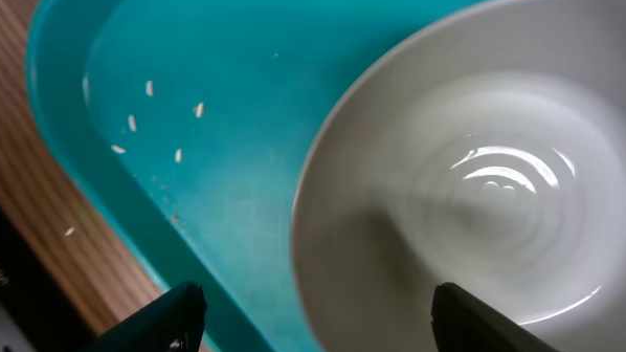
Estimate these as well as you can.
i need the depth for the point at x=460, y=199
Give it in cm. 12.3 cm
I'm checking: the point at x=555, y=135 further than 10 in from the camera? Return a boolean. false
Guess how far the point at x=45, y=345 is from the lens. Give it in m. 0.173 m
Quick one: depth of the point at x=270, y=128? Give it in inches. 5.5 in
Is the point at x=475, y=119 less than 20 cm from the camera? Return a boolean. true
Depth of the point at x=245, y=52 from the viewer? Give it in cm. 13.5 cm
